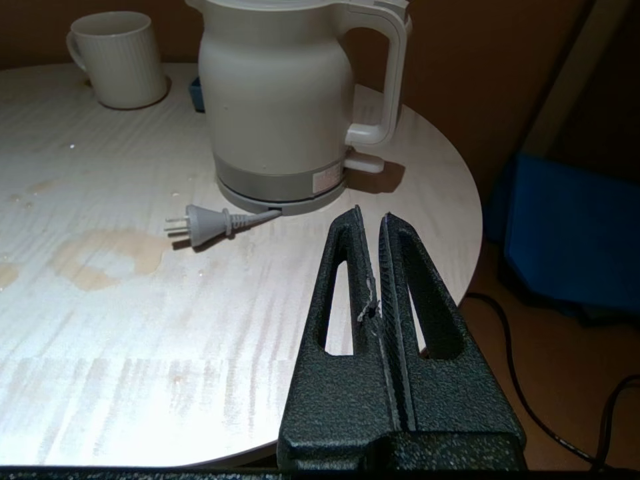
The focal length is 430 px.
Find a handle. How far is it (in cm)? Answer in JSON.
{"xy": [69, 44], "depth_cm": 53.0}
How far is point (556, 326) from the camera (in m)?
0.66
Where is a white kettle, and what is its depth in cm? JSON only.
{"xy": [274, 64], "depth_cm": 30.9}
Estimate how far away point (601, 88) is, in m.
0.68
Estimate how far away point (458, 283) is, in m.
0.36
